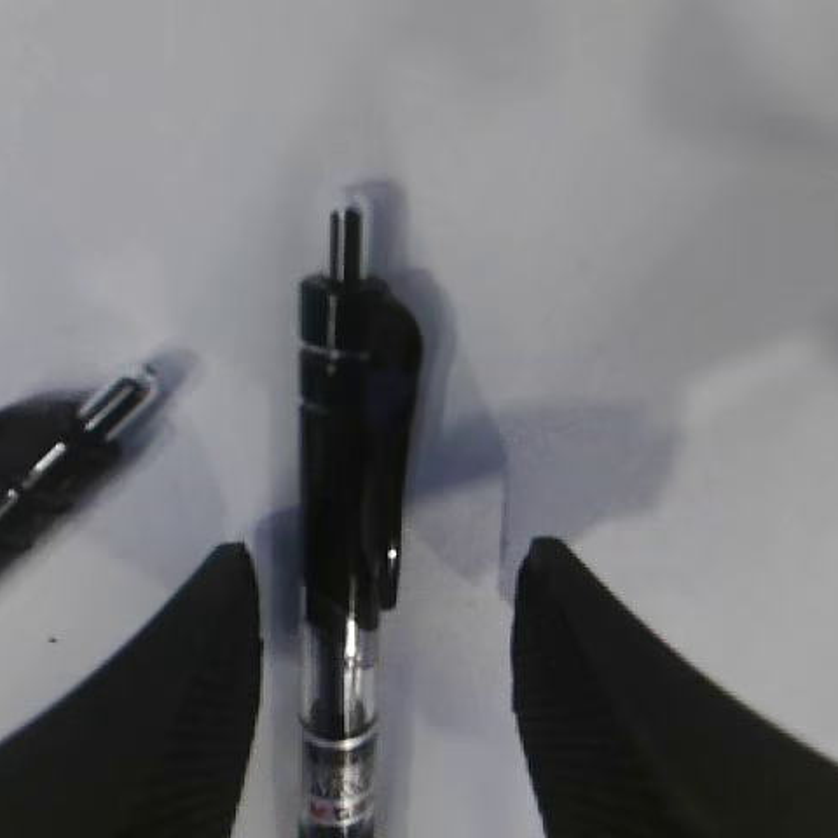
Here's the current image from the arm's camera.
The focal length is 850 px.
(1) How far off is the pen seen at x=362, y=341 from the hand's fingertips? A rough figure will do. Answer in a sentence.
Solution: Distance is 3 cm.
